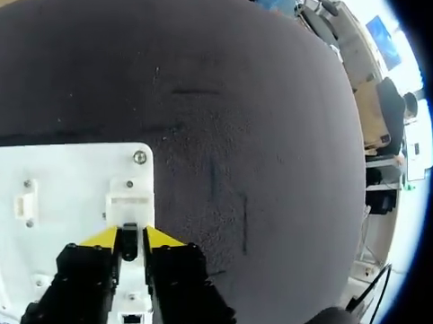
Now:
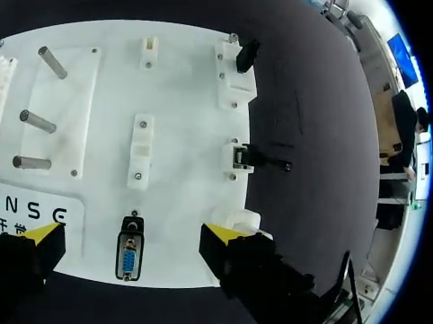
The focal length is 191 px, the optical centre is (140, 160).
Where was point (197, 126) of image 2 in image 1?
hidden
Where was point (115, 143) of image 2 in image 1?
[24, 293]
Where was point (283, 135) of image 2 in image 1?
[208, 269]
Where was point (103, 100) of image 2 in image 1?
[4, 257]
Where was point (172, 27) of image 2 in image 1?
[53, 157]
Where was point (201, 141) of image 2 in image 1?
hidden
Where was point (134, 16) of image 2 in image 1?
[17, 134]
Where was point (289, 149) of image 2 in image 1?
[216, 280]
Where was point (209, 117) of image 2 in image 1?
hidden
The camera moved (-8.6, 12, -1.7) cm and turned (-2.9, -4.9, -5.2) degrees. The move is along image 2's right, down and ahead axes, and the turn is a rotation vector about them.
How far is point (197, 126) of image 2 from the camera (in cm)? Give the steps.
Match in image 1: hidden, so can't triangulate
Depth ≈ 14.9 cm
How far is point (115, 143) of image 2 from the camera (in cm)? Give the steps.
Match in image 1: (24, 293)
Lens distortion: too large to triangulate
Depth ≈ 15.0 cm
